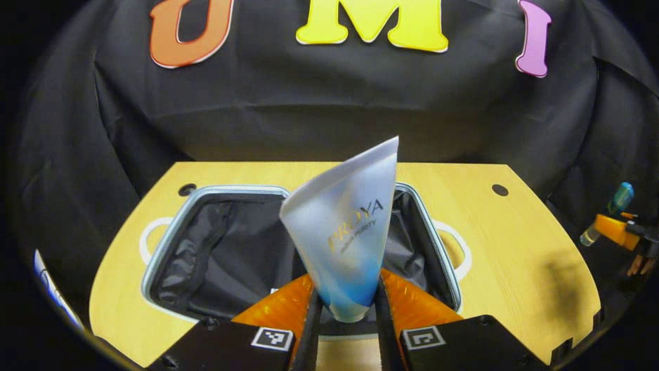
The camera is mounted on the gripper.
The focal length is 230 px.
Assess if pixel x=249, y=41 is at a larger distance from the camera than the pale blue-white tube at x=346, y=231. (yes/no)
yes
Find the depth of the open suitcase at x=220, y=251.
Around 0.319 m.
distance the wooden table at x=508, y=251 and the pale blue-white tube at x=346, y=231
Estimated: 0.443 m.
